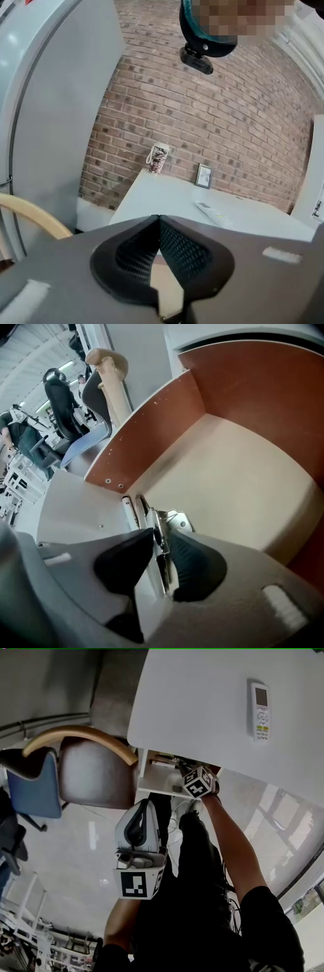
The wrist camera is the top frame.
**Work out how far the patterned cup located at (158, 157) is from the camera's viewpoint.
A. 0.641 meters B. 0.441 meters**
A. 0.641 meters

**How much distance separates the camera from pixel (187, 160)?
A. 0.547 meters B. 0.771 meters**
B. 0.771 meters

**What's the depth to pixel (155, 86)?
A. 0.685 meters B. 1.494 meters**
A. 0.685 meters

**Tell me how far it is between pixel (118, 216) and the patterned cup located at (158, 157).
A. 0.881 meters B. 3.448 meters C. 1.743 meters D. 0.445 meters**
D. 0.445 meters

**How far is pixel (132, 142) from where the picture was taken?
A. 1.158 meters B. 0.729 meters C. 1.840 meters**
B. 0.729 meters

